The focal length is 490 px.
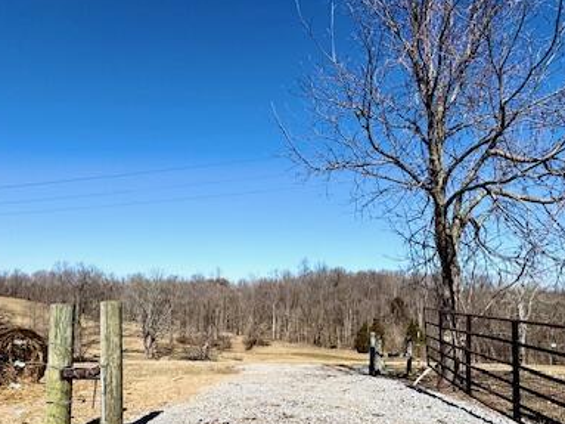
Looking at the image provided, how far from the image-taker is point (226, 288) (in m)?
66.7

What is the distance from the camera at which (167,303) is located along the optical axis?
89.3ft

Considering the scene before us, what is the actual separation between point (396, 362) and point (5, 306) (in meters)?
39.5

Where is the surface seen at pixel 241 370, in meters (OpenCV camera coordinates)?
(-1.10, 4.25, 12.72)

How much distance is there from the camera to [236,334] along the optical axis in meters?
51.1

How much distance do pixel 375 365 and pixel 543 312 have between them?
4.19m

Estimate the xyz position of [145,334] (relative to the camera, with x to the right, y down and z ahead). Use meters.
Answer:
(-7.10, 6.41, 24.93)

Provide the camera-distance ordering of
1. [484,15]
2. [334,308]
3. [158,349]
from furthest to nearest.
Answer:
1. [334,308]
2. [158,349]
3. [484,15]

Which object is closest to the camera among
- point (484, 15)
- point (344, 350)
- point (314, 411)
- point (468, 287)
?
point (314, 411)

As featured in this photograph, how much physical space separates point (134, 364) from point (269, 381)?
6834 mm

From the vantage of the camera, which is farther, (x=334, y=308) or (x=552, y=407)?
(x=334, y=308)

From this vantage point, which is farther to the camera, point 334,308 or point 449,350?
point 334,308

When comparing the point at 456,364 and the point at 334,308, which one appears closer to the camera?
the point at 456,364

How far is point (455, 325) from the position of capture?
9399 millimetres

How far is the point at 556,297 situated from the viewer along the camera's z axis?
464 inches

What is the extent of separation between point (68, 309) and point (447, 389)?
270 inches

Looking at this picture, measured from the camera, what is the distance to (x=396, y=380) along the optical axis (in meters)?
10.4

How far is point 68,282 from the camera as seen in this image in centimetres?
3820

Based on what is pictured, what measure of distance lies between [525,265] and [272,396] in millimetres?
5122

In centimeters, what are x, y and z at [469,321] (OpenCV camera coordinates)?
(335, 197, 851)

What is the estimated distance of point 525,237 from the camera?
28.7ft

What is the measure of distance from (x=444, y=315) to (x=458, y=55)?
16.3ft

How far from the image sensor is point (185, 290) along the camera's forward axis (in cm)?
5326
